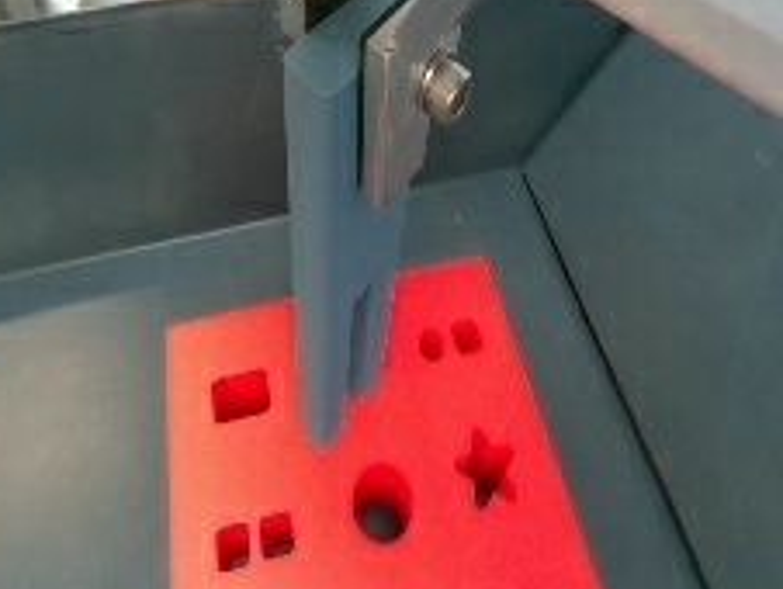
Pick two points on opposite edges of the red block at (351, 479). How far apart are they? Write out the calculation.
Physical span ≈ 22.8 cm
Edge pixels: (171, 483), (559, 476)
Span in pixels = √((559 - 171)² + (483 - 476)²) = 388 px
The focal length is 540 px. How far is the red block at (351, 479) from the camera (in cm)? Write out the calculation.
Depth = focal length · physical span / span in pixels = 540 · 22.8 / 388 = 31.7 cm
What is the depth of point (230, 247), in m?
0.46
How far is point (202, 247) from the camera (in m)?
0.46
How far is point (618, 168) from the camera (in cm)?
42.3
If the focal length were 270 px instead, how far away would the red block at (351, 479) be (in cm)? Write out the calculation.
Depth = focal length · physical span / span in pixels = 270 · 22.8 / 388 = 15.9 cm
